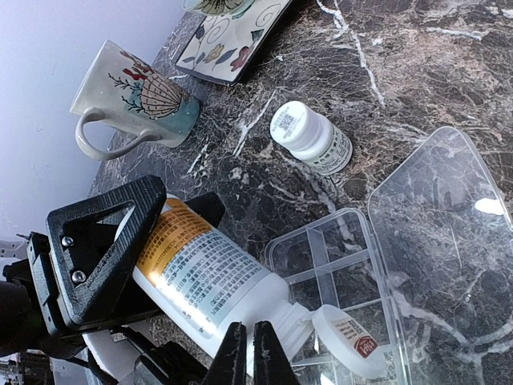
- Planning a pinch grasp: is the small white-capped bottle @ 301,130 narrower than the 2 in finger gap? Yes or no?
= Yes.
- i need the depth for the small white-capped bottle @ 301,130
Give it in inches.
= 5.3
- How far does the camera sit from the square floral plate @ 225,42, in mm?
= 319
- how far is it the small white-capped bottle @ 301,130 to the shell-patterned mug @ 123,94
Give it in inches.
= 8.1
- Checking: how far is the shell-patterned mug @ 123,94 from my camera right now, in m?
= 0.249
